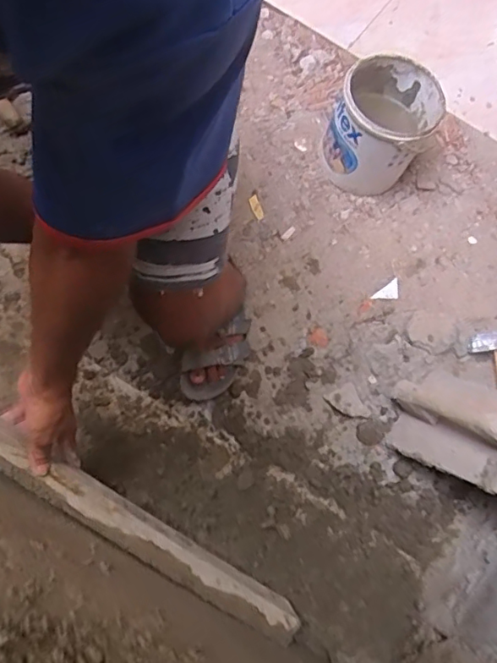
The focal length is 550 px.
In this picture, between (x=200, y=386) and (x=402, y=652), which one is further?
(x=200, y=386)

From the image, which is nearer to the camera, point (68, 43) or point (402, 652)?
point (68, 43)

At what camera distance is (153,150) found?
1.020 feet

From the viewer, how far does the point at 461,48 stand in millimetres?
1124

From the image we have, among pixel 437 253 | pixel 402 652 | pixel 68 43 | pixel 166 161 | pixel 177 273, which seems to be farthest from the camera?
pixel 437 253

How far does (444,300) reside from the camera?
1.008m

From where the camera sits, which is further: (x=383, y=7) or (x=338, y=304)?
(x=383, y=7)

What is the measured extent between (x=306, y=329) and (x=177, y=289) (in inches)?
19.57

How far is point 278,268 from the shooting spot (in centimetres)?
100.7

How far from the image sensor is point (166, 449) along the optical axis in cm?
89.2

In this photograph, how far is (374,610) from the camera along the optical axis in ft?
2.709

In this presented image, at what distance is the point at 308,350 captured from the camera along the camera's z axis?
98.2cm

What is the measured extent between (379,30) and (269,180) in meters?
0.449

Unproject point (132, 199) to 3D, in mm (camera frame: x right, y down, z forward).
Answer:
(-75, -86, 348)

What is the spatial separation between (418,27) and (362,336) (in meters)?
0.694

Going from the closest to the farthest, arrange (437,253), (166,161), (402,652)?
(166,161) → (402,652) → (437,253)

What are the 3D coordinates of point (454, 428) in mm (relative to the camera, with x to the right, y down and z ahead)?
(307, 143, 831)

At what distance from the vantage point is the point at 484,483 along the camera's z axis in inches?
28.90

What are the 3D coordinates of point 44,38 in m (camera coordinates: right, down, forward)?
(-0.077, -0.110, 0.199)

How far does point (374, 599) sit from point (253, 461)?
0.263m

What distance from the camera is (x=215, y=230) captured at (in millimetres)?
514

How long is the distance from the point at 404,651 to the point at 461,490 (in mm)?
262

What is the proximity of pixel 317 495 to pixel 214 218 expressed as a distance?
0.568 m
